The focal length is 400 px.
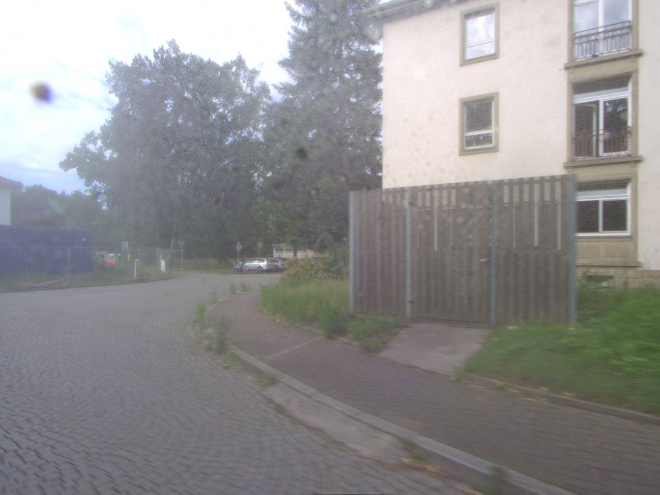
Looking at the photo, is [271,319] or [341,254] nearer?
[271,319]

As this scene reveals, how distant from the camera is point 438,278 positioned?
291 inches

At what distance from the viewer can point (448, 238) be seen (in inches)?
288

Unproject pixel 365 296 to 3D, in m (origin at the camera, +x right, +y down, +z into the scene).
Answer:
(0.72, 0.96, 8.18)

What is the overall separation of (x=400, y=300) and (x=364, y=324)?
1.11 metres

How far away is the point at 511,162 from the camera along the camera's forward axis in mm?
15554

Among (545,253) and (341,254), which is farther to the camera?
(341,254)

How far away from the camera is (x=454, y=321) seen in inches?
286

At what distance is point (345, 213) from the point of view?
2101 centimetres

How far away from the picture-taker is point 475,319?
276 inches

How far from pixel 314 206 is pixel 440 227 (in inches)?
520

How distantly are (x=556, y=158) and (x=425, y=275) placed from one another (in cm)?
1049

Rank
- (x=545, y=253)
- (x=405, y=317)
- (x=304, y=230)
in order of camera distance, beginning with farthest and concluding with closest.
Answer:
(x=304, y=230)
(x=405, y=317)
(x=545, y=253)

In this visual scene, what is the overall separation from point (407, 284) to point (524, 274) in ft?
6.79

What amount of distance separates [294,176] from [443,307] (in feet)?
49.3

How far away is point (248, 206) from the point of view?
4732cm

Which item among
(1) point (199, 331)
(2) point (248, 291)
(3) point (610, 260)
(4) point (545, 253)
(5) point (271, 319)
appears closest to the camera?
(4) point (545, 253)

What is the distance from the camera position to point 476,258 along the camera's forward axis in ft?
23.2

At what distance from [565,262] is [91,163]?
2766 inches

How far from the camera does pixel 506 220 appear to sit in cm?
690

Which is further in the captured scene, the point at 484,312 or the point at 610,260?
the point at 610,260

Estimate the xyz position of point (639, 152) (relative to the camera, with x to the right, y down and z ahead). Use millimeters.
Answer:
(10623, -3152, 13470)

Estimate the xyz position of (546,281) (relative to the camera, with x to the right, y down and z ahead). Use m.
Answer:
(3.58, 0.54, 6.53)
